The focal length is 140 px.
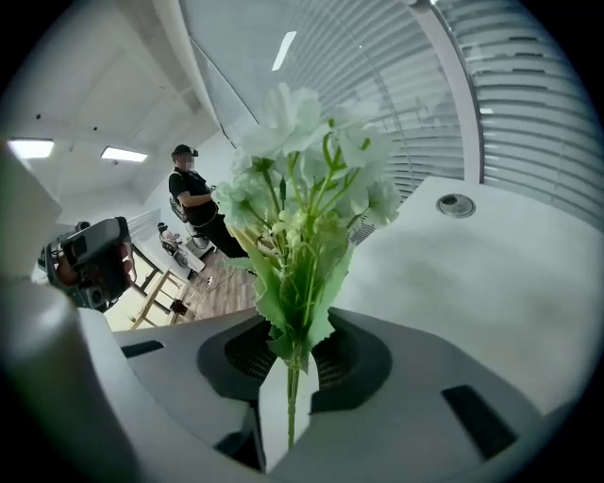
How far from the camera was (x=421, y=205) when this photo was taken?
20.7 centimetres

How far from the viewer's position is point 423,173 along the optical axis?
0.262m

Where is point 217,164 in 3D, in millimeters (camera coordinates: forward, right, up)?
(3333, -2267, 1990)

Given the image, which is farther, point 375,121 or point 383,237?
point 375,121

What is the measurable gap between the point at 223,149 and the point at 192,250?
114.62 inches

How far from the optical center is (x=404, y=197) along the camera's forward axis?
364 millimetres

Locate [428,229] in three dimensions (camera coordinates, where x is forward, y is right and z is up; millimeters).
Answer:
(170, 192, 11)

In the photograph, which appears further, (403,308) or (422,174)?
(422,174)

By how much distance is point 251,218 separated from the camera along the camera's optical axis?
104 millimetres

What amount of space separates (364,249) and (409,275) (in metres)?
0.083

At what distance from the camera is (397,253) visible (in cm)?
17.8

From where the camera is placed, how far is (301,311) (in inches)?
3.63

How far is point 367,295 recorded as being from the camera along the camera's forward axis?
163 mm

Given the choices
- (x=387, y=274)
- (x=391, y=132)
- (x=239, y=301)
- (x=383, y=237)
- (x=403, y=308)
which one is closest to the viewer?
(x=403, y=308)

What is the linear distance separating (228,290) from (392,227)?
2179mm

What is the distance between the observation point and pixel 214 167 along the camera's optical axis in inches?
131.68

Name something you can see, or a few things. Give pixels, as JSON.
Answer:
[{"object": "white blooms", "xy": [307, 180]}]

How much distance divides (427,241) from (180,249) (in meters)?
4.197
